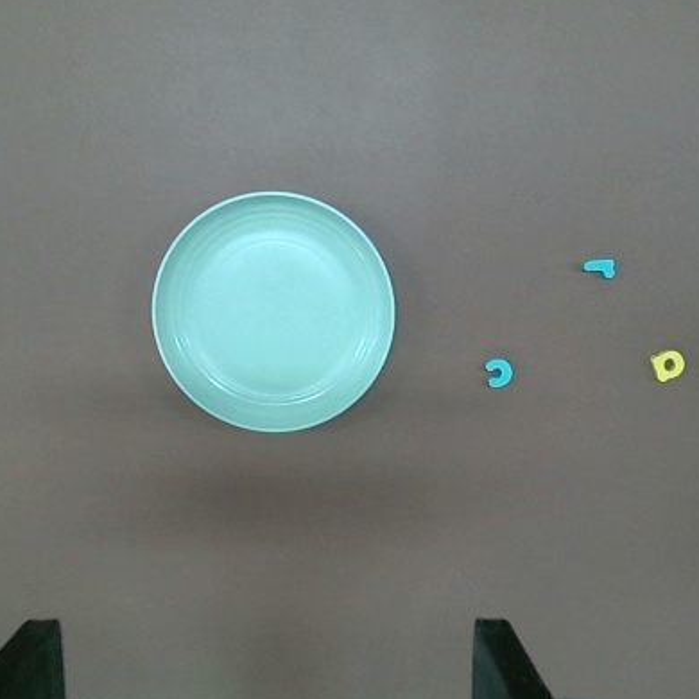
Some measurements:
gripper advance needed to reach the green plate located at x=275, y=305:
0.430m
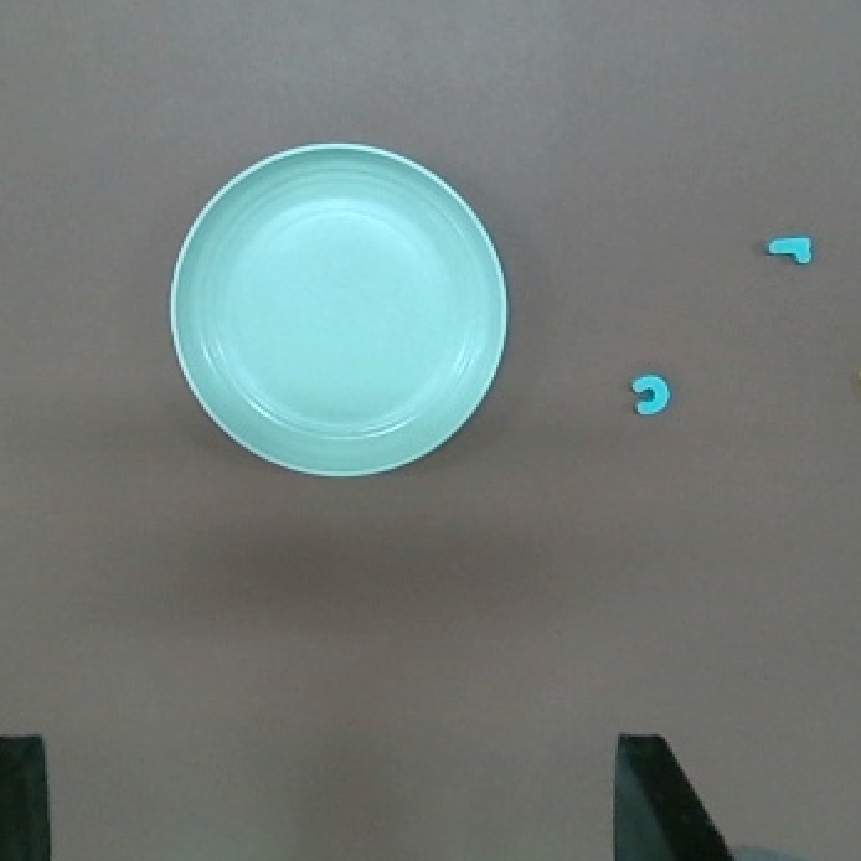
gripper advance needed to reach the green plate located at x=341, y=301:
0.430m
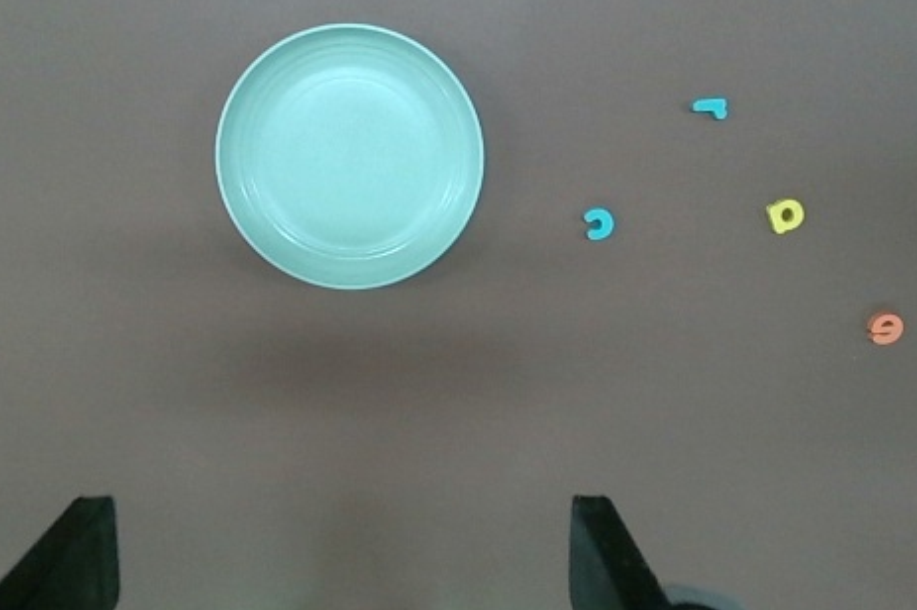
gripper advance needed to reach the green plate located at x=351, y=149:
0.430m
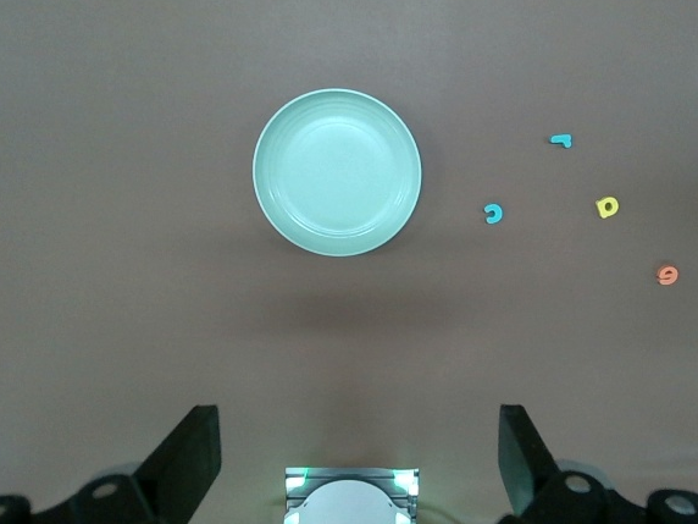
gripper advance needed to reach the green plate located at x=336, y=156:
0.419m
